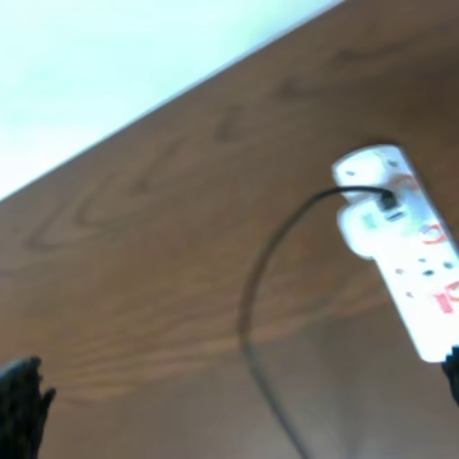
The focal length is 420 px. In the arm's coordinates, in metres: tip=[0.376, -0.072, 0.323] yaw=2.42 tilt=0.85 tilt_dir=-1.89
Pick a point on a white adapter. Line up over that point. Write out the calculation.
White adapter: pixel (397, 236)
Where the gripper would land: (376, 373)
Gap right in the picture ≈ 0.033 m
Gap up in the picture ≈ 0.112 m
Picture right, in the arm's axes = (cos(yaw), sin(yaw)) = (cos(2.42), sin(2.42)) = (-0.751, 0.661)
Picture up, in the arm's axes = (-sin(yaw), cos(yaw)) = (-0.661, -0.751)
Move = gap right · picture right + gap up · picture up = 0.033 · (-0.751, 0.661) + 0.112 · (-0.661, -0.751) = (-0.099, -0.062) m
Target = tip + move = (0.376, -0.072) + (-0.099, -0.062) = (0.277, -0.134) m
Distance to move = √((-0.099)² + (-0.062)²) = 0.117 m
Lined up already (within 0.02 m)? 0.117 ≥ 0.02, so no
